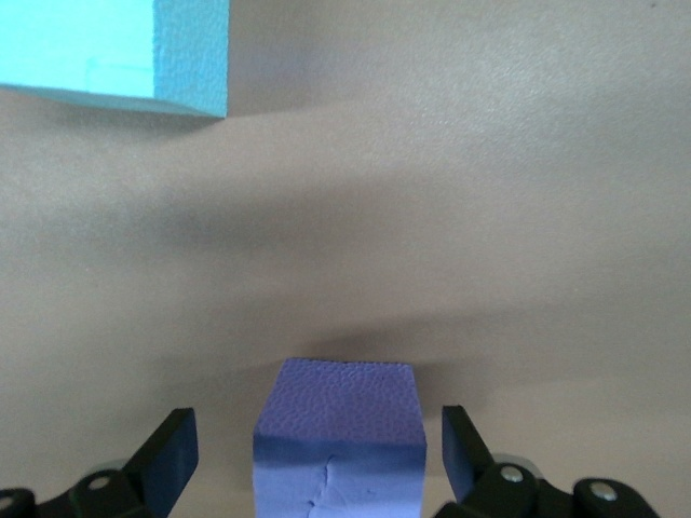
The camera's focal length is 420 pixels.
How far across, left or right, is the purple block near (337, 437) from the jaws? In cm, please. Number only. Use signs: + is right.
0.7

